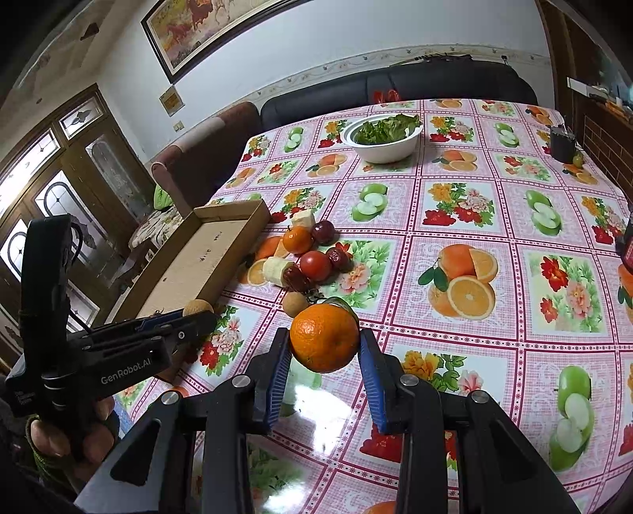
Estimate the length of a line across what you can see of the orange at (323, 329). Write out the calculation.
Real size: about 3.4 cm
Edge pixels: (314, 304), (338, 369)
Apparent size = sqrt((338 - 314)^2 + (369 - 304)^2) = 69 px
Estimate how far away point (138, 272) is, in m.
1.461
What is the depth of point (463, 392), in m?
0.144
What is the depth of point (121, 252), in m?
2.364
